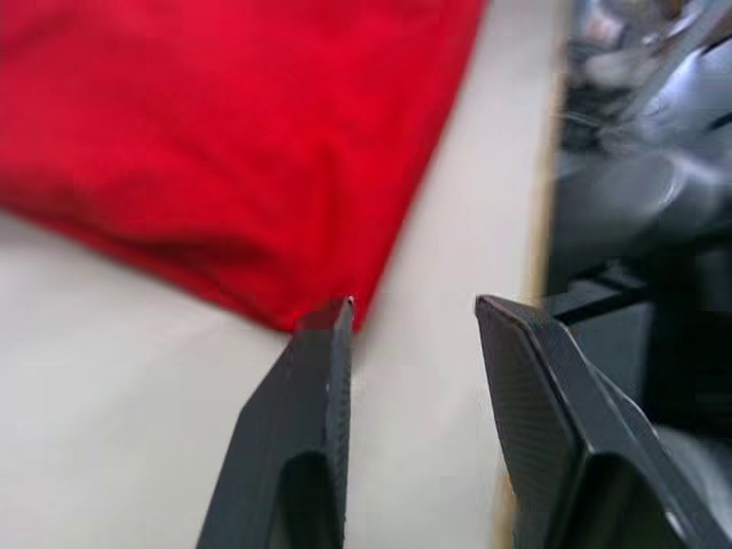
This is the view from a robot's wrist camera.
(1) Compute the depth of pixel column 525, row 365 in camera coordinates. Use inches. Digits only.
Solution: 2.7
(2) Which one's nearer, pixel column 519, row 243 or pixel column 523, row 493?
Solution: pixel column 523, row 493
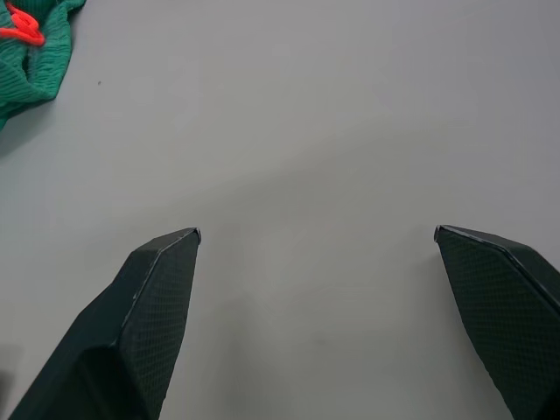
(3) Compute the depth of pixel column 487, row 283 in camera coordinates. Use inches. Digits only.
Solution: 3.0
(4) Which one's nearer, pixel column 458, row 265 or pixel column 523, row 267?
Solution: pixel column 523, row 267
